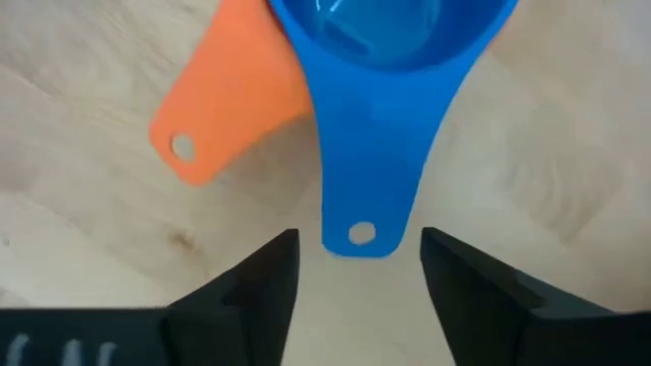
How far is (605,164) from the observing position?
162 mm

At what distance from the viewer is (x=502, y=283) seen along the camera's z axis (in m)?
0.067

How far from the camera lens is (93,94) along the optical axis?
0.487 feet

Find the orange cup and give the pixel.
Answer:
(239, 102)

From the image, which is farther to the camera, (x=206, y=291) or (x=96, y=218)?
(x=96, y=218)

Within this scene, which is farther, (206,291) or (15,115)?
(15,115)

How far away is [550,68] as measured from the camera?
0.154m

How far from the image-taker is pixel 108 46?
0.146m

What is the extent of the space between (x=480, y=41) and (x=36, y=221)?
204 mm

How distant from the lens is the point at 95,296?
0.164 meters

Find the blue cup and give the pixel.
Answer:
(392, 61)

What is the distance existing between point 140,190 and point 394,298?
136 millimetres

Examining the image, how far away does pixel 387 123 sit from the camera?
0.103 meters

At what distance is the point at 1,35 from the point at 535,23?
0.783 feet

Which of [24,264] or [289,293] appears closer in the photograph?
[289,293]

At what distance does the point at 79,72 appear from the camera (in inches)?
5.78

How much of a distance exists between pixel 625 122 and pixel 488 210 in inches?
3.06

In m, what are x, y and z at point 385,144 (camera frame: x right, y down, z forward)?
(0.019, -0.013, 0.107)

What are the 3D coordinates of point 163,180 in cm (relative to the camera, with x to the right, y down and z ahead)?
(-7.8, -0.2, 15.6)
